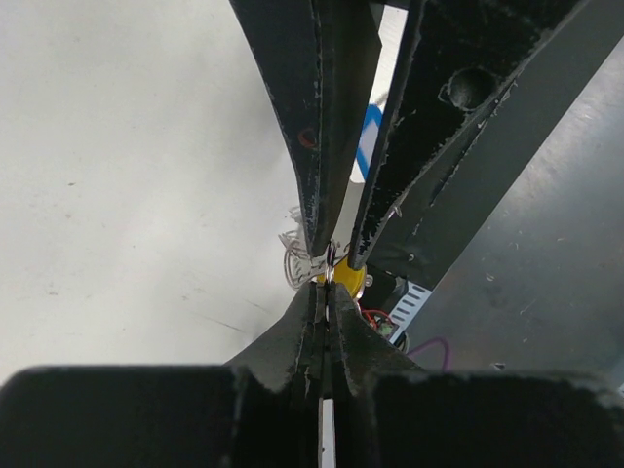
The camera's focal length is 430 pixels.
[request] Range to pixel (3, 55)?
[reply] about 383 millimetres
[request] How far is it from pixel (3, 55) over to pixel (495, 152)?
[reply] about 469 millimetres
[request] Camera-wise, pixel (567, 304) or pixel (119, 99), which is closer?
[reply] pixel (119, 99)
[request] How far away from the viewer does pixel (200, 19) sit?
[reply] about 374 millimetres
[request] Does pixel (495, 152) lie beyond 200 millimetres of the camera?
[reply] yes
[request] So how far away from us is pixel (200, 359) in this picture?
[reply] about 523 millimetres
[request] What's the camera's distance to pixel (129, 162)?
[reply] about 423 millimetres
